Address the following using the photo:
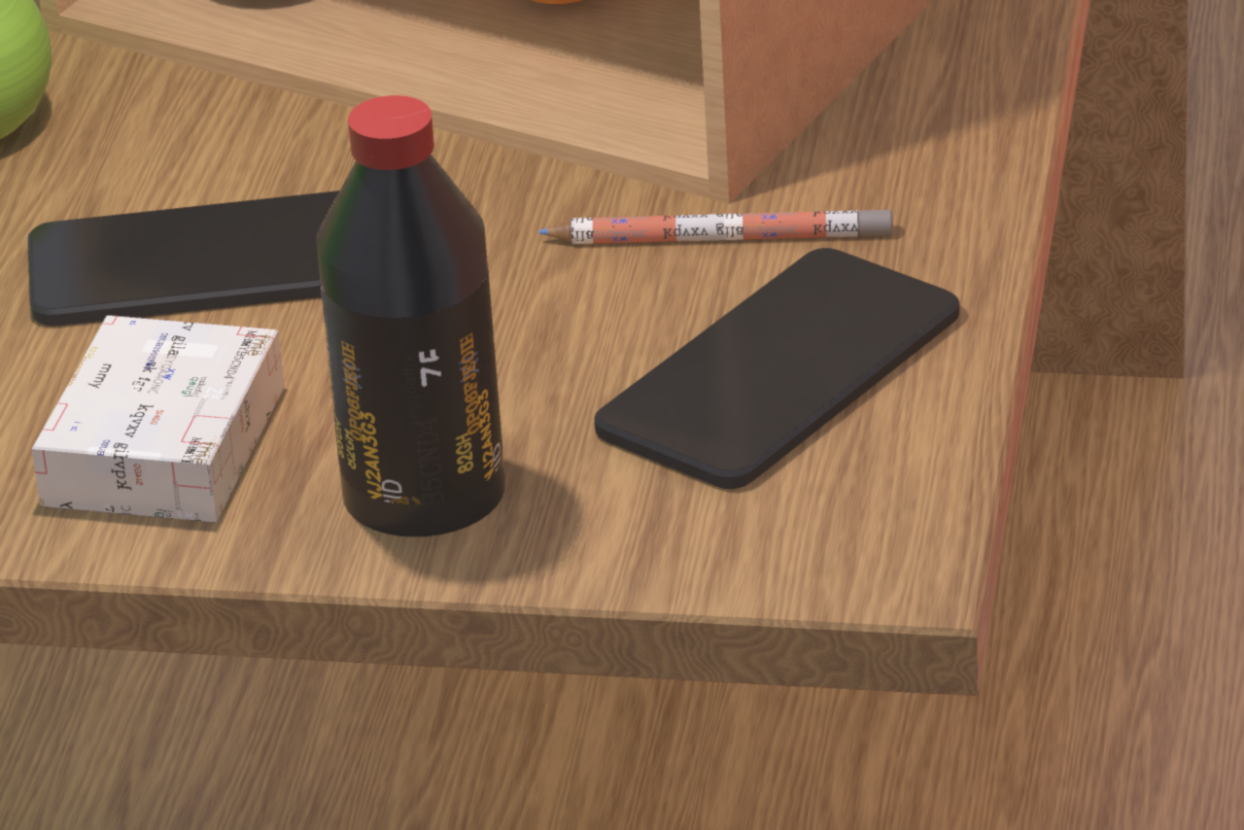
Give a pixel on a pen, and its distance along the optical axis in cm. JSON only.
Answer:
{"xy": [724, 226], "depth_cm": 200.3}

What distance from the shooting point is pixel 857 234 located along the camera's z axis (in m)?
2.003

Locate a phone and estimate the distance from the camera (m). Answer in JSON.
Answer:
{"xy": [176, 259], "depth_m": 2.004}

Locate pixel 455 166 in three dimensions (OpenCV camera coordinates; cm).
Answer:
(-6.9, -10.3, 206.8)

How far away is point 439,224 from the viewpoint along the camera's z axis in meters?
1.791

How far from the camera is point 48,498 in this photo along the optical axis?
187.7cm

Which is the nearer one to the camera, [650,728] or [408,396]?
[408,396]

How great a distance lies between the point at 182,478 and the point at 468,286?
0.139 meters

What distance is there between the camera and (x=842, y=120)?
2083mm

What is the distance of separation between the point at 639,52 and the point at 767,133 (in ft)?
0.315

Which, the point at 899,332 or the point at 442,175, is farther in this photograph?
the point at 899,332

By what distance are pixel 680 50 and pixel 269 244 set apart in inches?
8.54

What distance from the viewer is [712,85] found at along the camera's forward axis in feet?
6.574

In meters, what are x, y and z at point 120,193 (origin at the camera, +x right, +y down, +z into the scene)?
(-0.207, -0.091, 2.064)

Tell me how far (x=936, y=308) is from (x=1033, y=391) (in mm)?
1065

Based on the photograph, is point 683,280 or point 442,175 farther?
point 683,280

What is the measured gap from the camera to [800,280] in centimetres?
196.7

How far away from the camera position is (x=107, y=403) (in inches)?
74.25

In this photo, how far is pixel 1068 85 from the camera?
2.105 metres
